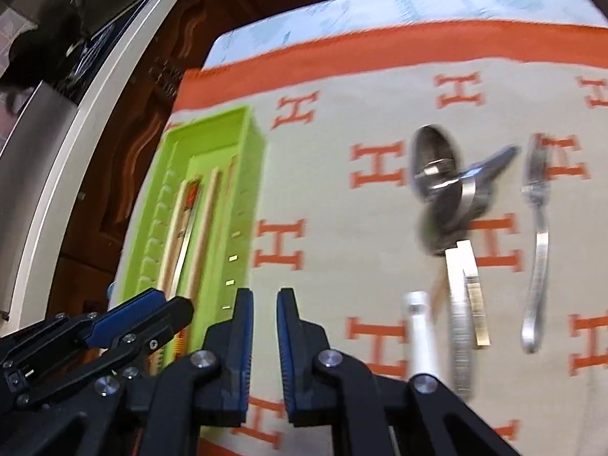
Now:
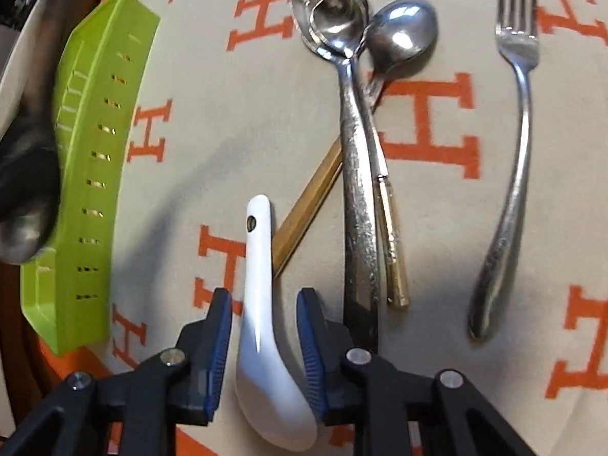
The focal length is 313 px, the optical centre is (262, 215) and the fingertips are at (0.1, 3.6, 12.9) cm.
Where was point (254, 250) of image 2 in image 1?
[418, 328]
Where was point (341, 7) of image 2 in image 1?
[445, 171]
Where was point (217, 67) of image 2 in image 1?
[345, 200]
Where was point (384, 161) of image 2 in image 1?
[474, 268]
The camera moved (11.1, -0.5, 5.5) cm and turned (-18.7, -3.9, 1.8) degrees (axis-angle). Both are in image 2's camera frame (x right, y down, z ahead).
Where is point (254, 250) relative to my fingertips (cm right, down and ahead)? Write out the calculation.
Match in image 1: (418, 328)
Lens distortion: too large to triangulate
Depth ≈ 13.0 cm
Right of the camera = (x − centre x) × depth / focal length = (254 − 262) × 13.0 / 313 = -0.3 cm
Down from the camera = (y − centre y) × depth / focal length = (250 − 215) × 13.0 / 313 = 1.5 cm
Offset = (right, down, depth) − fingertips = (-0.3, 1.5, 13.0) − (0.1, 3.6, 12.9) = (-0.4, -2.1, 0.1) cm
If I closed now, would that point be between the fingertips? no
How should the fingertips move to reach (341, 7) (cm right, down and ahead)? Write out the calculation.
Match in image 1: (445, 171)
Lens distortion: too large to triangulate
Depth ≈ 11.5 cm
Right of the camera ≈ 3.5 cm
Down from the camera ≈ -9.4 cm
Offset = (right, down, depth) − fingertips = (3.5, -9.4, 11.5) − (0.1, 3.6, 12.9) = (3.4, -13.0, -1.4) cm
If I closed now, would that point be between the fingertips? no
